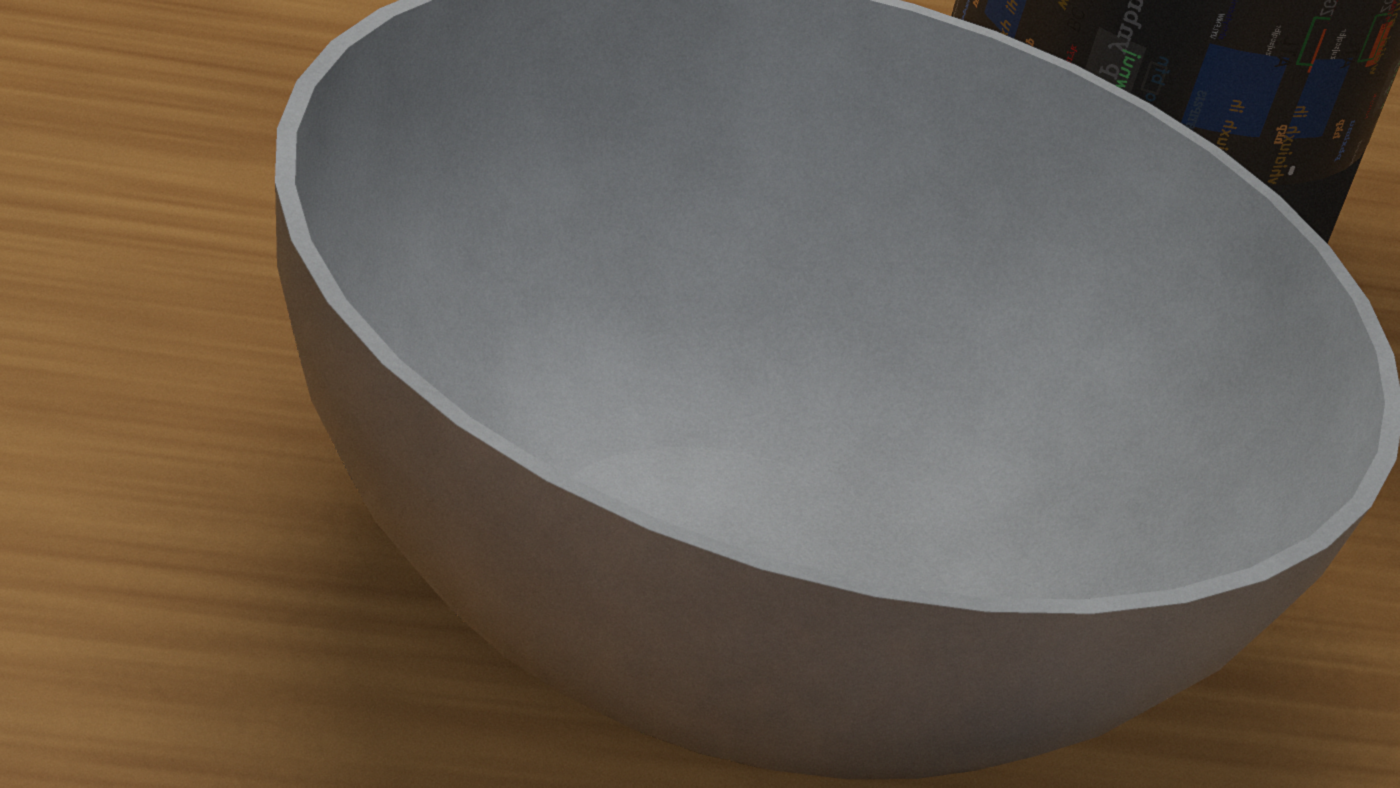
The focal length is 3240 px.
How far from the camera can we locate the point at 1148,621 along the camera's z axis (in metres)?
0.448

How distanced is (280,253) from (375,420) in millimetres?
40

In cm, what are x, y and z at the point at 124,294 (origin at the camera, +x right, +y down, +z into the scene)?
(-10.2, -1.8, 57.7)

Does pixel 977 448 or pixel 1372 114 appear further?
pixel 1372 114

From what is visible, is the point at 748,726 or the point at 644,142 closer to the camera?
the point at 748,726

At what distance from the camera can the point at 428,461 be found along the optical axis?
0.452m

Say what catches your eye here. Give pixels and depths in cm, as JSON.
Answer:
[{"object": "bowl", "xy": [819, 369], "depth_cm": 58.6}]

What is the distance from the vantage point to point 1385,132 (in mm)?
751

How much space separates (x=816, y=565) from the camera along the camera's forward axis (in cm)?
55.1

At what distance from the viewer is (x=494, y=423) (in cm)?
55.5

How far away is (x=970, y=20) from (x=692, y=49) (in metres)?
0.083

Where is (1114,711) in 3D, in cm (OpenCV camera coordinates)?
(6.0, 4.6, 46.9)

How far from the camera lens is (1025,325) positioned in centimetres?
58.2

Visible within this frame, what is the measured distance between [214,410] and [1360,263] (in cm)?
26.7

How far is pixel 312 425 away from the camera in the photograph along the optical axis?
0.557m

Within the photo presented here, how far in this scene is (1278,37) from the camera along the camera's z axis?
0.605 metres

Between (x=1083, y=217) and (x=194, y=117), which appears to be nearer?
(x=1083, y=217)

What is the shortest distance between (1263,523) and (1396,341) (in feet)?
0.513
